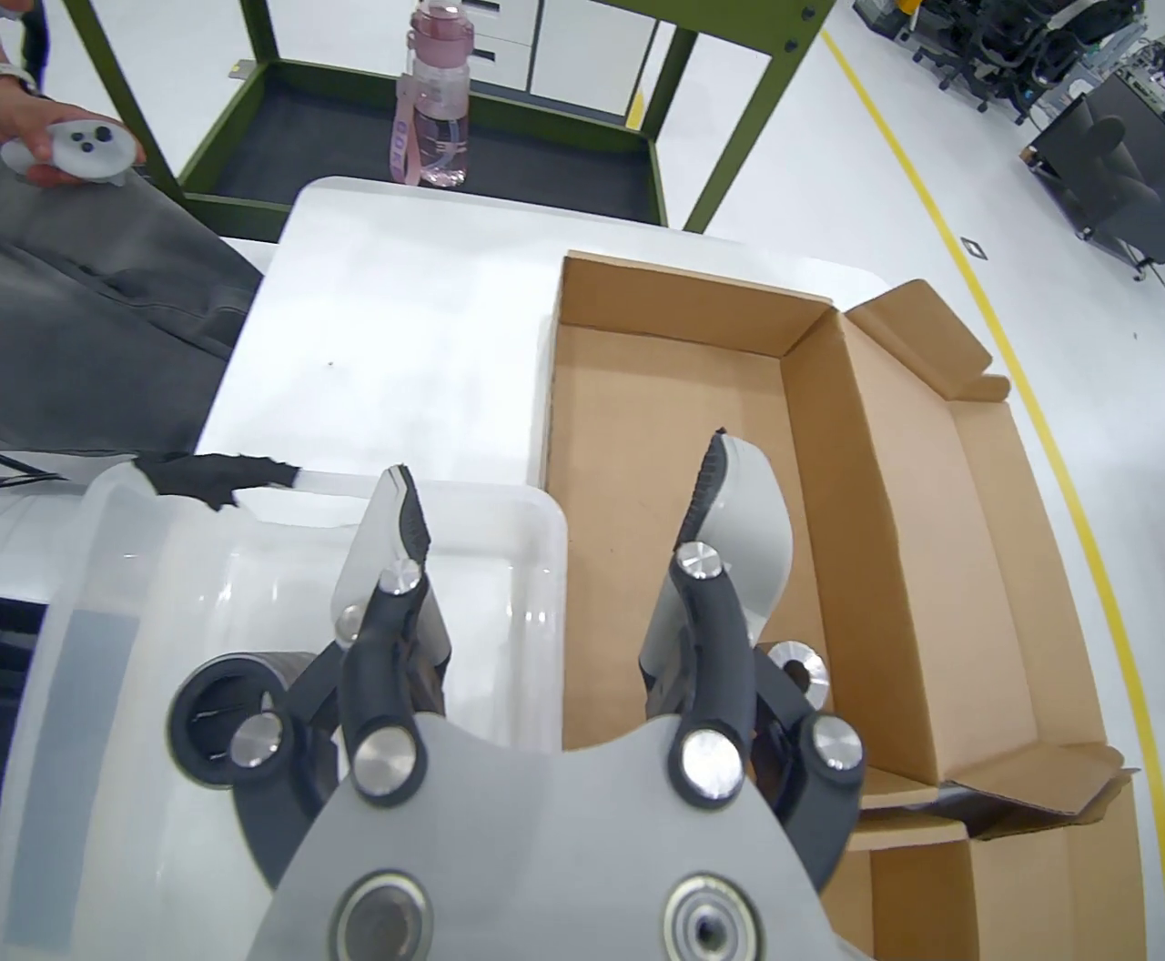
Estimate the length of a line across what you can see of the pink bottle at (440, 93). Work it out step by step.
True size ≈ 9.5 cm
Opposite edges: (396, 90), (468, 95)
Size in pixels = √((468 - 396)² + (95 - 90)²) = 72 px
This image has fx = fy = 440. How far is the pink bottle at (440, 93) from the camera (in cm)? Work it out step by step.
Distance from the camera = focal length × true size / size in pixels = 440 × 9.5 / 72 = 58.1 cm
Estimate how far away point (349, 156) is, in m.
0.642
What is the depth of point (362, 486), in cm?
18.9
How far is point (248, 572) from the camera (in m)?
0.254
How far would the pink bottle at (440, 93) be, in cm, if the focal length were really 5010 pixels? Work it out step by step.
Distance from the camera = focal length × true size / size in pixels = 5010 × 9.5 / 72 = 661.0 cm
